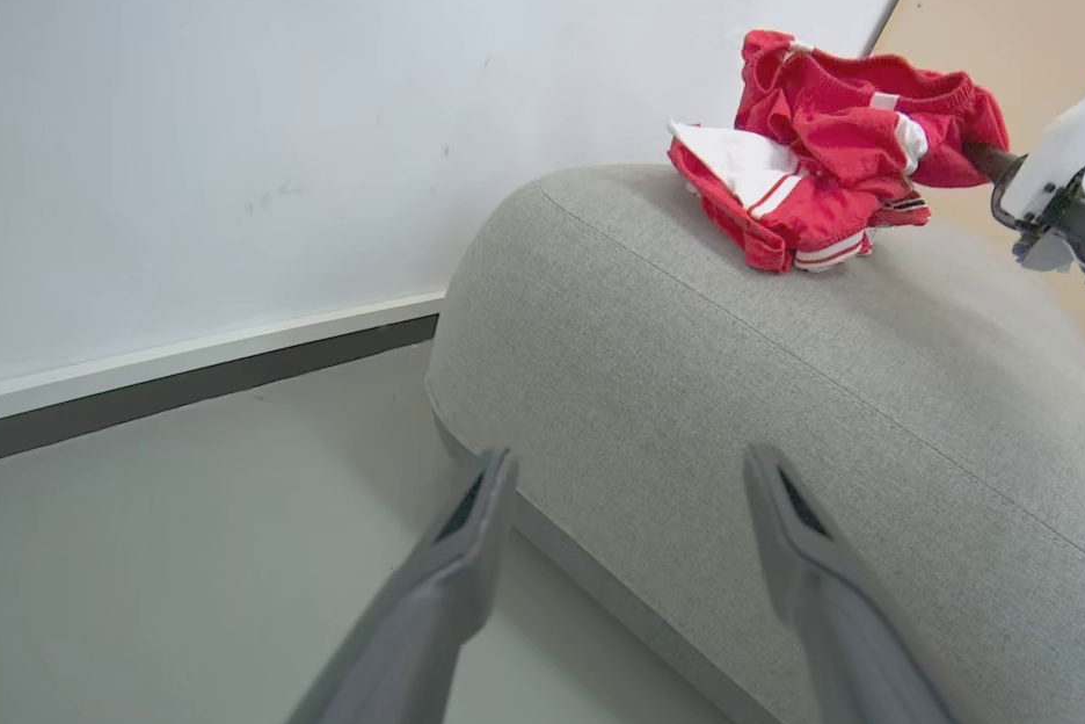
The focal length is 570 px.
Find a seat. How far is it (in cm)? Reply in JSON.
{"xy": [800, 417], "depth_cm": 34.7}
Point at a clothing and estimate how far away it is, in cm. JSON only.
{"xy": [824, 161], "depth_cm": 41.0}
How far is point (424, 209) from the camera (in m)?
0.654
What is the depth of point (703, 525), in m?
0.387
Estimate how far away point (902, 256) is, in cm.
50.8
